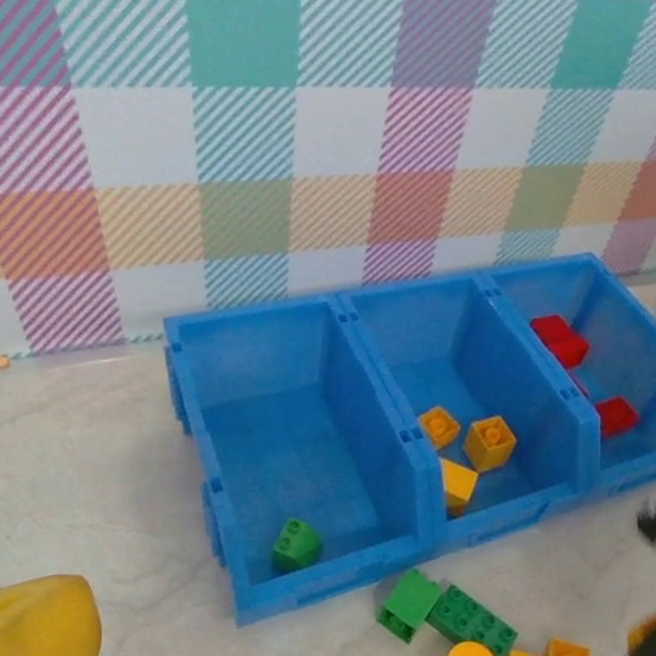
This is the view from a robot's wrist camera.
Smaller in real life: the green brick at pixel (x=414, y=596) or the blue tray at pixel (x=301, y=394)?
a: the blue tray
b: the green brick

b

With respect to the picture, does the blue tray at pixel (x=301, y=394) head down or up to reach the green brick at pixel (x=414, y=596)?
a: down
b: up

a

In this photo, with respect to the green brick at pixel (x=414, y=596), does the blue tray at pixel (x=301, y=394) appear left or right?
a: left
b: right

a

